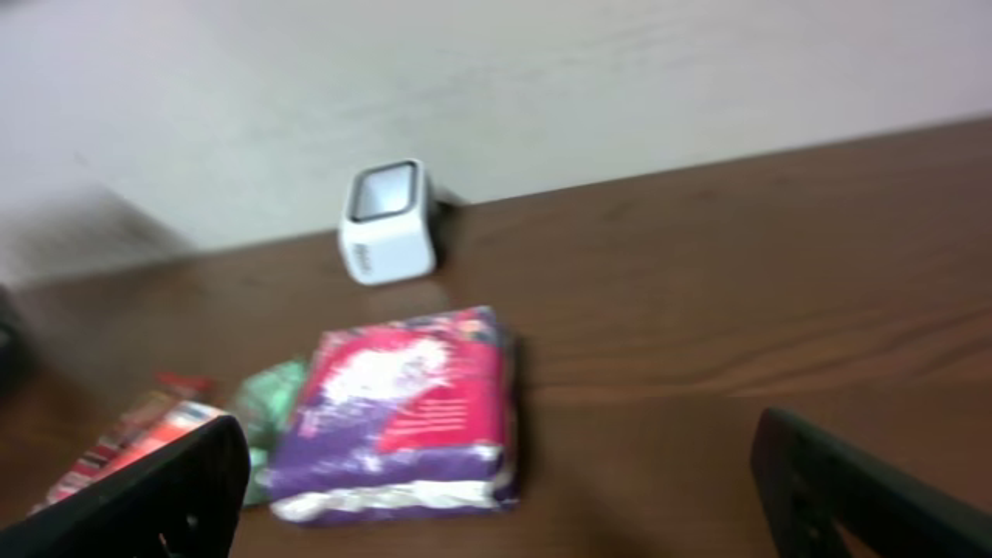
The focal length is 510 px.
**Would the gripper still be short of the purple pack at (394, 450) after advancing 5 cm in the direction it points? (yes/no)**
Yes.

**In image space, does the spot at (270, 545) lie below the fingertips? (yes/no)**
Yes.

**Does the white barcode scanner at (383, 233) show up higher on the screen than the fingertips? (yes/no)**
Yes.

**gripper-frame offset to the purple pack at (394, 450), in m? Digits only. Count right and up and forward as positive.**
(-0.049, -0.110, 0.118)

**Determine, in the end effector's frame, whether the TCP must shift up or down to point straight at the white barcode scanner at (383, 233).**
down

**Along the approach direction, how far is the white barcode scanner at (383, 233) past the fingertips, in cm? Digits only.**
38.4

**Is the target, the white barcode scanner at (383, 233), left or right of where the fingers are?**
left

